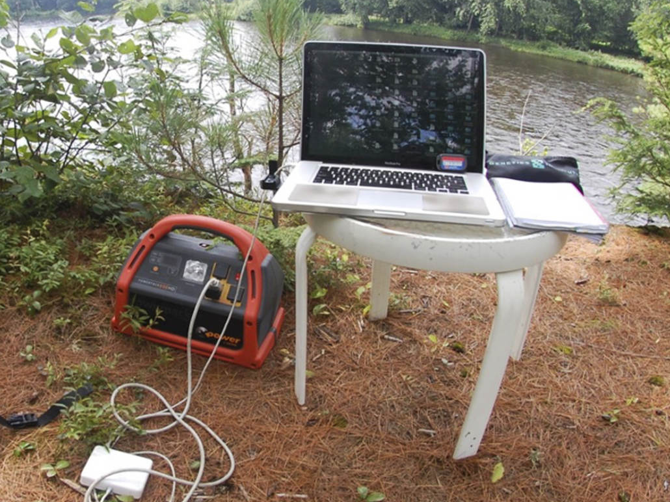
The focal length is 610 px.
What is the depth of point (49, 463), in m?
1.095
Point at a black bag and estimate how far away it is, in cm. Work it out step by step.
Pixel: (534, 168)
Edge pixels: (485, 164), (579, 172)
Size in pixels = sqrt((579 - 485)^2 + (172 - 164)^2) = 94 px
True size ≈ 19.2 cm
Depth = focal length * true size / size in pixels = 610 * 19.2 / 94 = 124.6 cm
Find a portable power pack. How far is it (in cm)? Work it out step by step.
Pixel: (183, 282)
Edge pixels: (121, 266), (282, 315)
Size in pixels = sqrt((282 - 121)^2 + (315 - 266)^2) = 168 px
True size ≈ 37.0 cm
Depth = focal length * true size / size in pixels = 610 * 37.0 / 168 = 134.3 cm
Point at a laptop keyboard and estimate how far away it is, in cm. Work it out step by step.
Pixel: (391, 179)
Edge pixels: (317, 174), (465, 184)
Size in pixels = sqrt((465 - 317)^2 + (184 - 174)^2) = 148 px
True size ≈ 27.6 cm
Depth = focal length * true size / size in pixels = 610 * 27.6 / 148 = 113.8 cm
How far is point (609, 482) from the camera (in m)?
1.178
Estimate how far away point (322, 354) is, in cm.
144.0
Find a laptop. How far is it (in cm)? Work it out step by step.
Pixel: (393, 135)
Edge pixels: (302, 118), (482, 151)
Size in pixels = sqrt((482 - 302)^2 + (151 - 118)^2) = 183 px
True size ≈ 34.9 cm
Depth = focal length * true size / size in pixels = 610 * 34.9 / 183 = 116.3 cm
